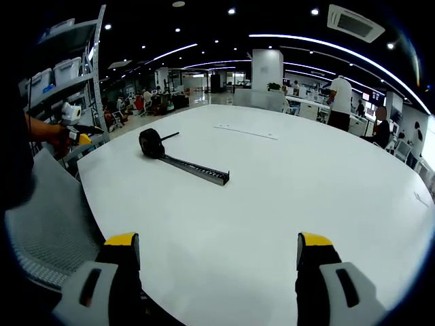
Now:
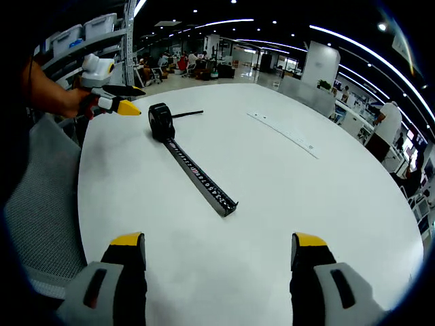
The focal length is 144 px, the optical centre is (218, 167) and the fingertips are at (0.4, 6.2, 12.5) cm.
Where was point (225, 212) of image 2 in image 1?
[223, 181]
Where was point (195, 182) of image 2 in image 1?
[193, 172]
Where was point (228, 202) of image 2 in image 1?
[223, 175]
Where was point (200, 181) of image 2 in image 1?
[197, 170]
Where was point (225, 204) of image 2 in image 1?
[221, 176]
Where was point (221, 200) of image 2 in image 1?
[217, 175]
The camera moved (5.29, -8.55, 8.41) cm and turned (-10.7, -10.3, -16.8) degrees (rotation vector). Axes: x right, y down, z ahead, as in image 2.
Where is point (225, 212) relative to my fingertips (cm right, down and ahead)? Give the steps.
Match in image 1: (223, 181)
Lens distortion: small
With the camera's turn undone = (223, 181) rotated by (10.7, 10.3, 16.8) degrees = (249, 159)
Disparity in y = 159 − 212 = -53 px
Pixels from centre = 159 − 167 = -8 px
Depth = (focal length × move down − pixels from centre × move ahead) / disparity = (144 × (-8.55) − (-8) × 8.41) / (-53) = (-1231.2 − (-67.28)) / (-53) = -1163.92 / (-53) = 22.0 cm
Right of the camera ≈ 1.1 cm
Down from the camera ≈ 7.0 cm
Offset = (right, down, depth) − fingertips = (1.1, 7.0, 22.0) − (0.4, 6.2, 12.5) = (0.7, 0.8, 9.5) cm
Between the fingers? no
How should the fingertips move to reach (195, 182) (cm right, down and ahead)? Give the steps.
Match in image 1: (193, 172)
Lens distortion: small
With the camera's turn undone = (193, 172) rotated by (10.7, 10.3, 16.8) degrees = (222, 142)
Disparity in y = 142 − 182 = -40 px
Pixels from centre = 142 − 167 = -25 px
Depth = (focal length × move down − pixels from centre × move ahead) / disparity = (144 × (-8.55) − (-25) × 8.41) / (-40) = (-1231.2 − (-210.25)) / (-40) = -1020.95 / (-40) = 25.5 cm
Right of the camera = (x − centre x) × depth / focal length = (195 − 218) × 25.5 / 144 = -4.1 cm
Down from the camera = (y − centre y) × depth / focal length = (182 − 167) × 25.5 / 144 = 2.7 cm
Offset = (right, down, depth) − fingertips = (-4.1, 2.7, 25.5) − (0.4, 6.2, 12.5) = (-4.5, -3.5, 13.0) cm
Between the fingers? no
